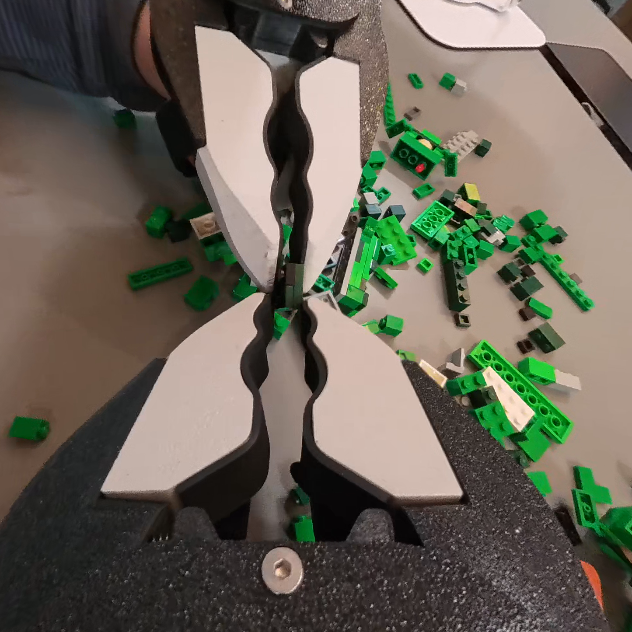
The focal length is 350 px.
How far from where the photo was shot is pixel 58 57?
0.601 feet

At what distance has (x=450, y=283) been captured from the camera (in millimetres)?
228

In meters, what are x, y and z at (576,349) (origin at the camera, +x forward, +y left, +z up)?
(0.237, -0.162, -0.022)

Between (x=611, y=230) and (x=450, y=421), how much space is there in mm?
317

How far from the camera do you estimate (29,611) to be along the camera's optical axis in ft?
0.14

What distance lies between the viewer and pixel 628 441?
0.22m

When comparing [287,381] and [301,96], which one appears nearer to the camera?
[301,96]

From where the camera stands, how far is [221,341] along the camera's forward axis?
9.8cm

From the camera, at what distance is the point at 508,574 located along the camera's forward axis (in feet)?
0.18

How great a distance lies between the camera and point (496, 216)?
0.28 meters

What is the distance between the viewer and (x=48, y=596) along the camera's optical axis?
0.04 m

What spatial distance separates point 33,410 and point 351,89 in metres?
0.18

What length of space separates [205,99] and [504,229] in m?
0.22

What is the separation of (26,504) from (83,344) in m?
0.12

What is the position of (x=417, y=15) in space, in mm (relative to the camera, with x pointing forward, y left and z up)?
(379, -100, 305)

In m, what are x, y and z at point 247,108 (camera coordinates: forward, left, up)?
(0.125, 0.025, 0.073)

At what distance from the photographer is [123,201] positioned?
0.637ft

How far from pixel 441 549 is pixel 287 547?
0.081 feet

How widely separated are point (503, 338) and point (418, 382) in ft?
0.53
